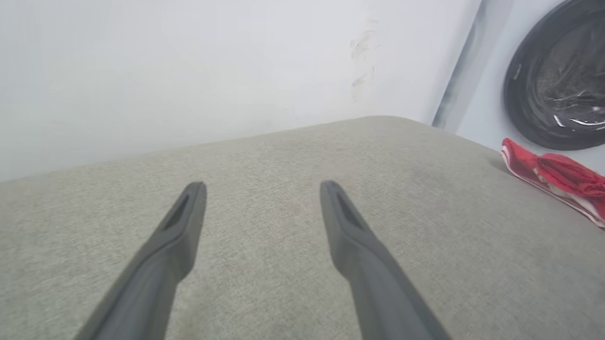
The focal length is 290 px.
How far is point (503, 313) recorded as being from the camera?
201mm

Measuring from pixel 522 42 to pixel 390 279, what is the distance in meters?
1.110

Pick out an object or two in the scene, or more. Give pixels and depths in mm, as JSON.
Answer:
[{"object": "white wall", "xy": [133, 55], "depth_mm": 415}, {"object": "washing machine", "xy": [488, 108], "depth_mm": 998}]

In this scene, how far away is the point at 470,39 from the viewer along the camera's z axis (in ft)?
3.293

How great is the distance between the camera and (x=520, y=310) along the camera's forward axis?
8.15 inches

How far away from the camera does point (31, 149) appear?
378mm

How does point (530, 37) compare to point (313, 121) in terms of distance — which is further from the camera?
point (530, 37)

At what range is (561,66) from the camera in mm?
890

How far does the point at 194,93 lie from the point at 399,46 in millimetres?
587

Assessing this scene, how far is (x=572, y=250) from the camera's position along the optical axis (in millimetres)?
287

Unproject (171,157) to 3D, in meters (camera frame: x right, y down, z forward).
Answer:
(-0.150, -0.015, 0.319)

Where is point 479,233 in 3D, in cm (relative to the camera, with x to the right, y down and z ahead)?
(15.9, 5.8, 27.4)

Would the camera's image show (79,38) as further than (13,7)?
Yes

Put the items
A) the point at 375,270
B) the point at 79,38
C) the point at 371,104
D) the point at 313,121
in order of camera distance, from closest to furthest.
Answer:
the point at 375,270, the point at 79,38, the point at 313,121, the point at 371,104

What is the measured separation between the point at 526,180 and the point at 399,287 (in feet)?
1.415

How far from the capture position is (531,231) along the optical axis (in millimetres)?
298

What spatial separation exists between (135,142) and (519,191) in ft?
1.863

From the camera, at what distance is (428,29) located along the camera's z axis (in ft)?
2.818
